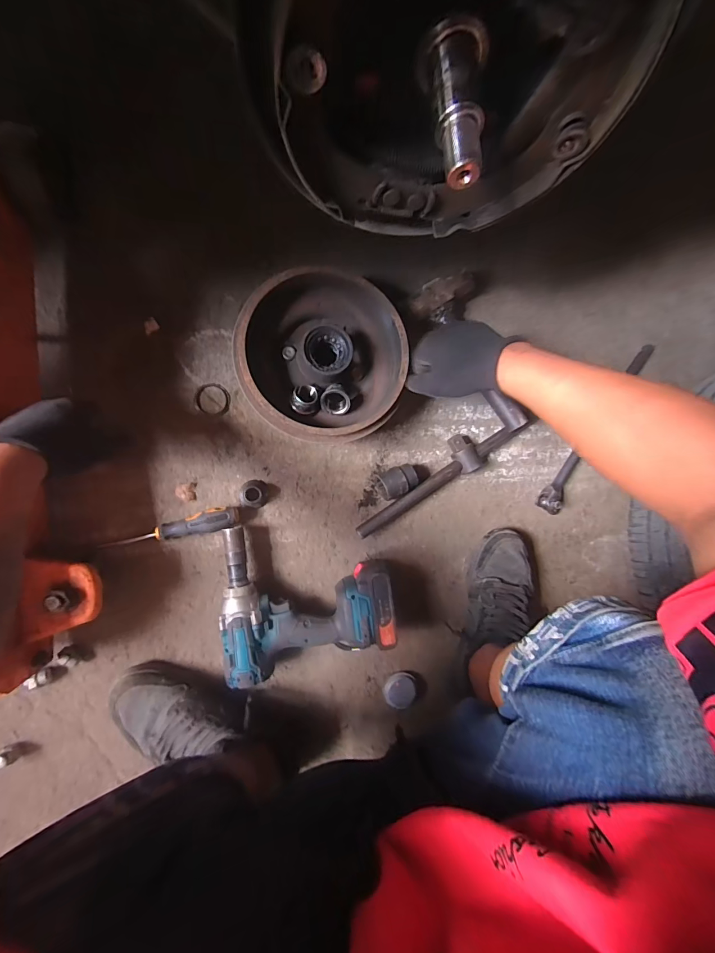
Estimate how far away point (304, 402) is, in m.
0.492
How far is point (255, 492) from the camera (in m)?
0.527
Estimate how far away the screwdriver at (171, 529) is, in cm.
50.8
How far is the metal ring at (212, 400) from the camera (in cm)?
54.5
